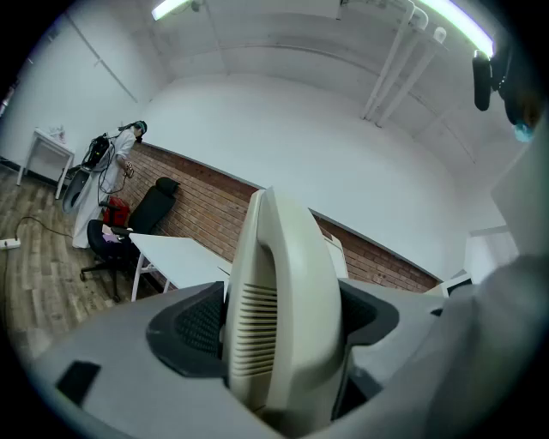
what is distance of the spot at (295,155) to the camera ~1052 millimetres
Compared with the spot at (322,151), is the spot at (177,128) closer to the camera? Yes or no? no
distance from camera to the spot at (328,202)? ~972 millimetres
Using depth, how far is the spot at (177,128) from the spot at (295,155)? ~1540 millimetres
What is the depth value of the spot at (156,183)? ~1090 millimetres
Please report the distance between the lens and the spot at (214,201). ~1162 millimetres
